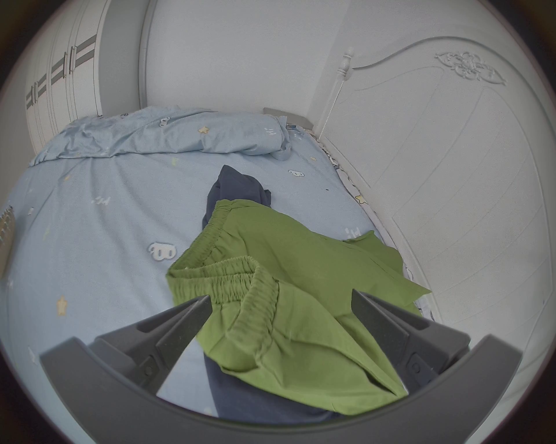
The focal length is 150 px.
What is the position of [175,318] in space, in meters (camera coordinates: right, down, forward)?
(-0.048, 0.045, 0.054)

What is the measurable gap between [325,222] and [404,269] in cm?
25.5

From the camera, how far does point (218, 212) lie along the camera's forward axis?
0.248 meters

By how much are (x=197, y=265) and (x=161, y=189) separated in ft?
0.738

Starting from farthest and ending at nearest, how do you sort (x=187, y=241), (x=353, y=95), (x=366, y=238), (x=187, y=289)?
(x=353, y=95) → (x=366, y=238) → (x=187, y=241) → (x=187, y=289)

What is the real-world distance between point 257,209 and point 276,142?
32.4cm

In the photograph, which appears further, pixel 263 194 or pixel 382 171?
pixel 382 171

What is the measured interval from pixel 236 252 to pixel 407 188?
45.9 centimetres

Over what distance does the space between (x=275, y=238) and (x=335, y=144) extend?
0.696m

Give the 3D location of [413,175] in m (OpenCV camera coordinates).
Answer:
(0.369, -0.126, 0.310)

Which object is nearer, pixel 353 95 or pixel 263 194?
pixel 263 194

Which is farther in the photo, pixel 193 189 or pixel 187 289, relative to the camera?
pixel 193 189

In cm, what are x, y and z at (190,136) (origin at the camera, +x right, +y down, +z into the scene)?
(-27.1, -26.8, 38.8)

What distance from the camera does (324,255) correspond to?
0.682 feet

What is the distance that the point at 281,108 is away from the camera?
3.782 feet

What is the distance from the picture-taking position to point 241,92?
1001 millimetres

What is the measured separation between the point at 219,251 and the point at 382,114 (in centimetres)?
64.1

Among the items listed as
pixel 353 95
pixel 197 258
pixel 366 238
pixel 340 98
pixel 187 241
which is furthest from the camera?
pixel 340 98

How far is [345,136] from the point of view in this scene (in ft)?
1.984

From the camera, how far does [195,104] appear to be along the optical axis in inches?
39.46

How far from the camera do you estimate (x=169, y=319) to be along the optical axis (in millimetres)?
53

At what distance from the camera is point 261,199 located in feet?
0.962

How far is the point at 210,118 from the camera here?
0.446 metres
